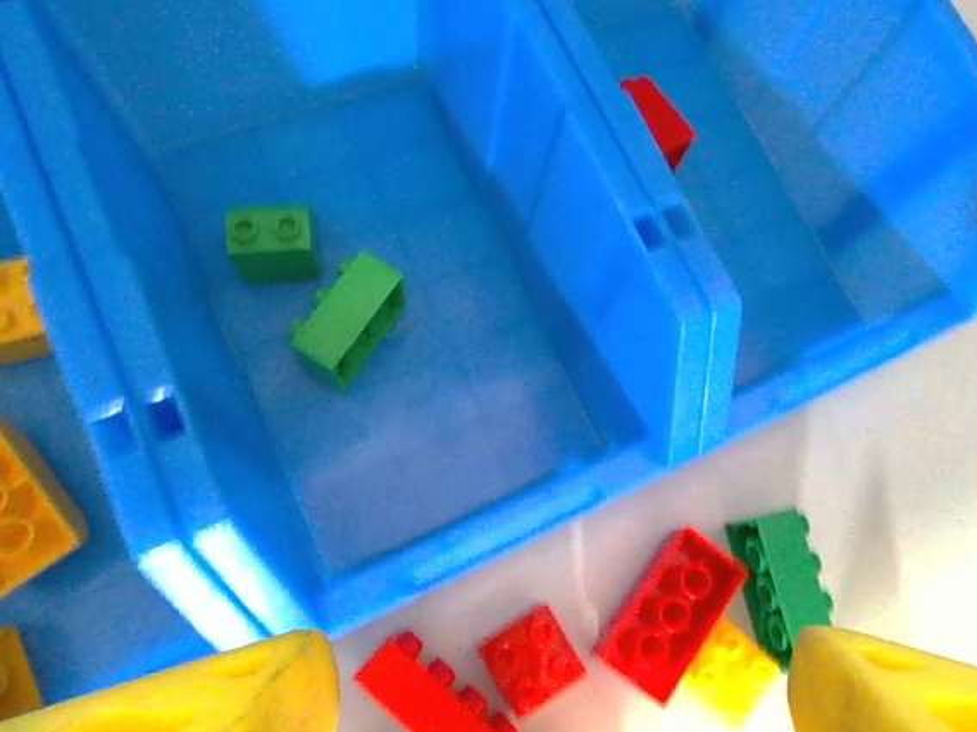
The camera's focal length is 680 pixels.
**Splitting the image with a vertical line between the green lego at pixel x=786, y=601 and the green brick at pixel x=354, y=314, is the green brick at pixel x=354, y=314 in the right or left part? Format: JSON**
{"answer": "left"}

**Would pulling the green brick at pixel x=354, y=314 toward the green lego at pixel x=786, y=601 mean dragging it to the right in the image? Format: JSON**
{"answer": "yes"}

